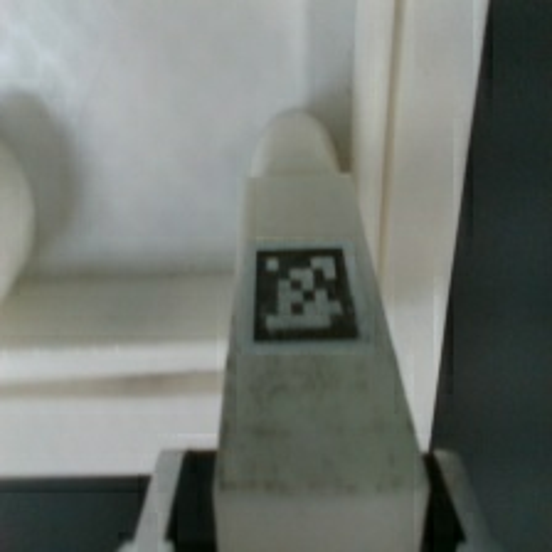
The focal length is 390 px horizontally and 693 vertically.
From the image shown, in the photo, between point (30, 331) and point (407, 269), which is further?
point (30, 331)

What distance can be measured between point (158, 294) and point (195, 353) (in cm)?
2.7

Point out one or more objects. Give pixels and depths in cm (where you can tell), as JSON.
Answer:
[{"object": "panel", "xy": [124, 296], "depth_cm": 14.8}, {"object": "held leg", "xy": [309, 321]}]

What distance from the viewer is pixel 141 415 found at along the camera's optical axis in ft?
0.453

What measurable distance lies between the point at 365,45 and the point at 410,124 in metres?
0.017

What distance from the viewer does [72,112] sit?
0.445 ft

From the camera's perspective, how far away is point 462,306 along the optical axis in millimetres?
155

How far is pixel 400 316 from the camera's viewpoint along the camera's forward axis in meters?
0.125

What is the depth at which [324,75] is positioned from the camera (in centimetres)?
13.0

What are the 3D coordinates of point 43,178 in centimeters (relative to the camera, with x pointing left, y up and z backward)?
(8.6, 1.9, -14.2)

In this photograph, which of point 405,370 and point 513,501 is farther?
point 513,501

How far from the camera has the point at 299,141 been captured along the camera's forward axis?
12.2 centimetres

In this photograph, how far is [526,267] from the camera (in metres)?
0.150

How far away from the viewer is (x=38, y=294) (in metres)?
0.152

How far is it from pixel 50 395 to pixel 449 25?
5.61 inches

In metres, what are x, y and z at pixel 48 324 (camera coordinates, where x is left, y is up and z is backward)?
(0.084, -0.011, -0.142)

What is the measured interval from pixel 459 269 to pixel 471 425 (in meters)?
0.047

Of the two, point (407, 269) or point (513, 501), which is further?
point (513, 501)
